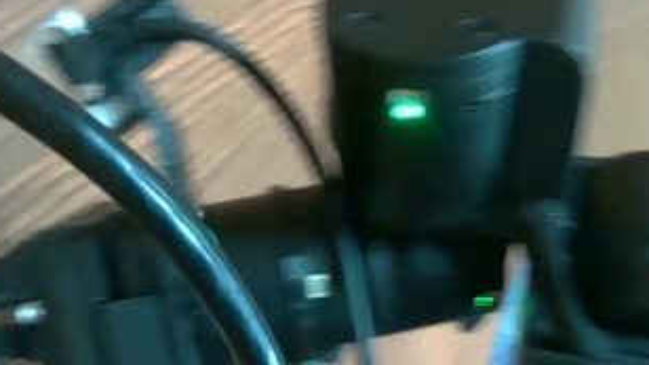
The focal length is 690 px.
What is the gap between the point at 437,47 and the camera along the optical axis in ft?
0.539

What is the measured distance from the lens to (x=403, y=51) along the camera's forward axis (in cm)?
16.4

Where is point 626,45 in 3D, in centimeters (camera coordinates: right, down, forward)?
(34.3, -15.3, 80.4)

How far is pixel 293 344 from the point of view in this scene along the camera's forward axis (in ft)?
0.702

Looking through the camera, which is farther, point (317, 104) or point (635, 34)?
point (635, 34)

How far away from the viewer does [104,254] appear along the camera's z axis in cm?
18.7

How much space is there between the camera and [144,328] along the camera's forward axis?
18.4cm

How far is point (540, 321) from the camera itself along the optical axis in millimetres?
200

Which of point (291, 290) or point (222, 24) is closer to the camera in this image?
point (291, 290)

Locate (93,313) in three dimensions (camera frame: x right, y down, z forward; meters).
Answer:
(-0.063, 0.036, 0.182)

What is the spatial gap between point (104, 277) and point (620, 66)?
763mm

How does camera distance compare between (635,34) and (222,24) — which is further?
(635,34)

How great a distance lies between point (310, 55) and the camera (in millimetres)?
587

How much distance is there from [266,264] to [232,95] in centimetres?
29.8

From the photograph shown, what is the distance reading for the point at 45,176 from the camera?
0.354 metres

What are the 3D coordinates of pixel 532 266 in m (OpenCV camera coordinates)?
(0.061, 0.025, 0.201)

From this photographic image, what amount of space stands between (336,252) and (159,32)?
84 millimetres

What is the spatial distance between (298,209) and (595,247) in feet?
0.303

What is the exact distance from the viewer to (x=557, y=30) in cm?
16.5

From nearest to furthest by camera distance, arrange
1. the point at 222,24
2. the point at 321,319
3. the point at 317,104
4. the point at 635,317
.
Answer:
the point at 635,317, the point at 321,319, the point at 222,24, the point at 317,104

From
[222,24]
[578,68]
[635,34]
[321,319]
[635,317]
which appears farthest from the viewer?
[635,34]
